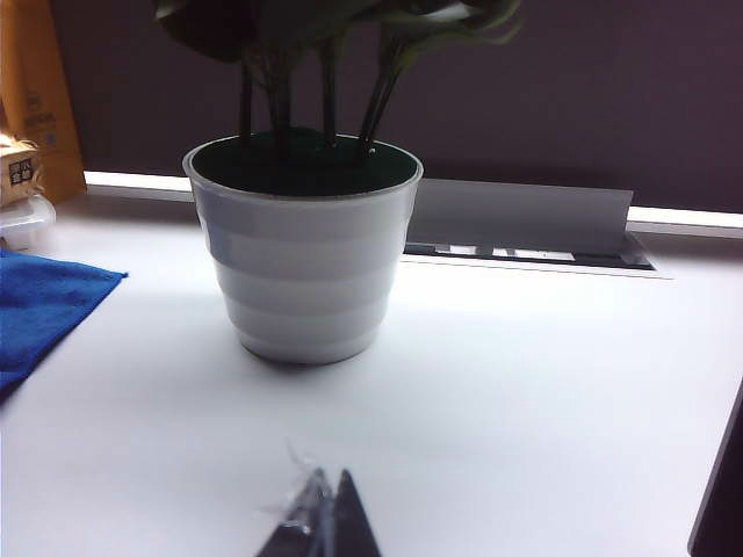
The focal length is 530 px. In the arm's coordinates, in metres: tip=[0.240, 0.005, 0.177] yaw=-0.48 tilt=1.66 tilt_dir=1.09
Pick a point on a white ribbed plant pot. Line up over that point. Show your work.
White ribbed plant pot: pixel (304, 261)
Going straight down, the gripper lands: below the image
Offset right in the image ≈ -0.038 m
Offset up in the image ≈ 0.226 m
Image right, in the arm's axes = (cos(yaw), sin(yaw)) = (cos(-0.48), sin(-0.48)) = (0.887, -0.462)
Image up, in the arm's axes = (-sin(yaw), cos(yaw)) = (0.462, 0.887)
Move = offset right × image right + offset up × image up = -0.038 × (0.887, -0.462) + 0.226 × (0.462, 0.887) = (0.071, 0.218) m
Goal = tip + move = (0.240, 0.005) + (0.071, 0.218) = (0.311, 0.223) m
Length of the move = √(0.071² + 0.218²) = 0.229 m
Lined up already (within 0.02 m)? 0.229 ≥ 0.02, so no
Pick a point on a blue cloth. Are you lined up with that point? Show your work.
Blue cloth: pixel (41, 306)
Going straight down, the gripper lands: below the image
Offset right in the image ≈ -0.263 m
Offset up in the image ≈ 0.306 m
Image right, in the arm's axes = (cos(yaw), sin(yaw)) = (cos(-0.48), sin(-0.48)) = (0.887, -0.462)
Image up, in the arm's axes = (-sin(yaw), cos(yaw)) = (0.462, 0.887)
Move = offset right × image right + offset up × image up = -0.263 × (0.887, -0.462) + 0.306 × (0.462, 0.887) = (-0.092, 0.393) m
Goal = tip + move = (0.240, 0.005) + (-0.092, 0.393) = (0.148, 0.398) m
Length of the move = √((-0.092)² + 0.393²) = 0.404 m
Lined up (within 0.02 m)? 0.404 ≥ 0.02, so no
